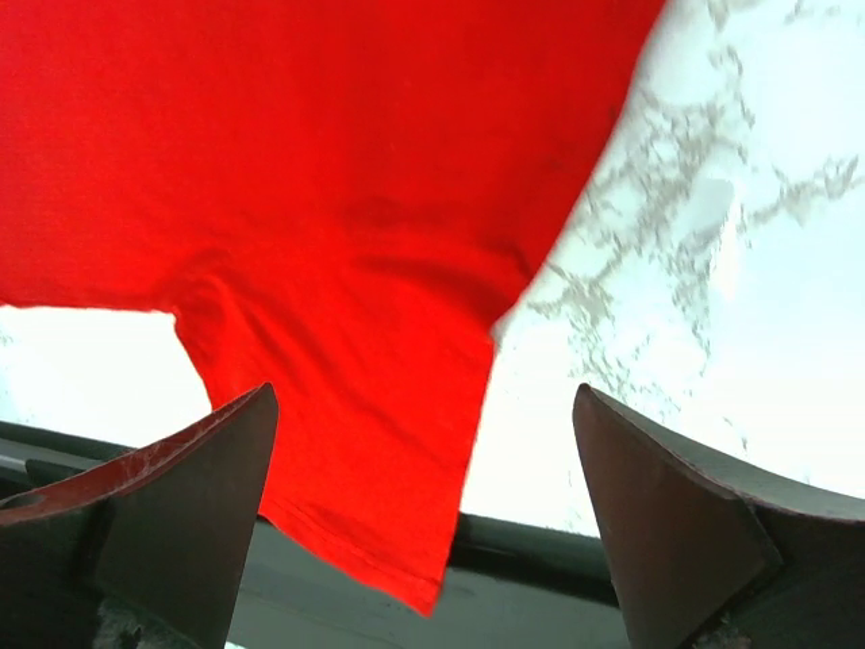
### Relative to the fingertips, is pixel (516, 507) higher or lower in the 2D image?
lower

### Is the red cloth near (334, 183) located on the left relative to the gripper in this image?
yes

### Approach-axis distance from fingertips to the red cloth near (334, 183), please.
0.126 m

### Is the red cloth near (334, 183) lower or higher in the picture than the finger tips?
higher

